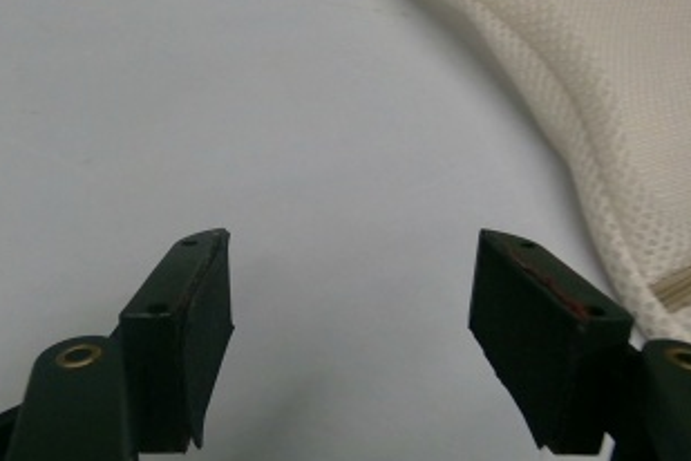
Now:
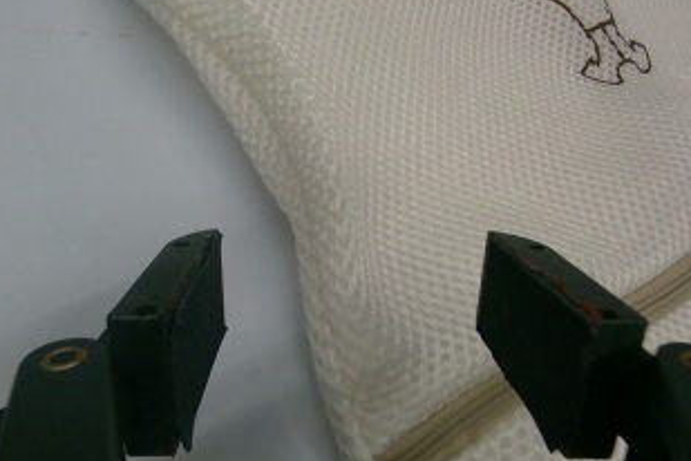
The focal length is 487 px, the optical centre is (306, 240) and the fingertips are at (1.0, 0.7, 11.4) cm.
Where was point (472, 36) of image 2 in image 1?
[673, 32]
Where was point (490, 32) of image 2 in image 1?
[687, 30]
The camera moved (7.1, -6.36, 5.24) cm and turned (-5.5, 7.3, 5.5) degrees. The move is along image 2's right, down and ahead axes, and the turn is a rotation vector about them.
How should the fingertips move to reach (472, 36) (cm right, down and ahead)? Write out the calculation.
In image 1: (673, 32)
Lens distortion: small
Without the rotation = (673, 32) rotated by (5.5, -7.3, -5.5) degrees = (576, -37)
Disparity in x = 576 - 472 = 104 px
Pixels from centre = 576 - 306 = 270 px
Depth = (focal length · move right - pixels from centre · move ahead) / disparity = (487 · 7.1 - 270 · 5.24) / 104 = (3457.7 - 1414.8) / 104 = 2042.9 / 104 = 19.6 cm
Right of the camera = (x - centre x) · depth / focal length = (472 - 306) · 19.6 / 487 = 6.7 cm
Down from the camera = (y - centre y) · depth / focal length = (36 - 240) · 19.6 / 487 = -8.2 cm
Offset = (right, down, depth) - fingertips = (6.7, -8.2, 19.6) - (1.0, 0.7, 11.4) = (5.7, -8.9, 8.2) cm
Is that point where the fingertips would close? no
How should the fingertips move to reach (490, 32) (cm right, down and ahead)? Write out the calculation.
In image 1: (687, 30)
Lens distortion: small
Without the rotation = (687, 30) rotated by (5.5, -7.3, -5.5) degrees = (588, -39)
Disparity in x = 588 - 490 = 98 px
Pixels from centre = 588 - 306 = 282 px
Depth = (focal length · move right - pixels from centre · move ahead) / disparity = (487 · 7.1 - 282 · 5.24) / 98 = (3457.7 - 1477.68) / 98 = 1980.02 / 98 = 20.2 cm
Right of the camera = (x - centre x) · depth / focal length = (490 - 306) · 20.2 / 487 = 7.6 cm
Down from the camera = (y - centre y) · depth / focal length = (32 - 240) · 20.2 / 487 = -8.6 cm
Offset = (right, down, depth) - fingertips = (7.6, -8.6, 20.2) - (1.0, 0.7, 11.4) = (6.6, -9.3, 8.8) cm
Is that point where the fingertips would close? no
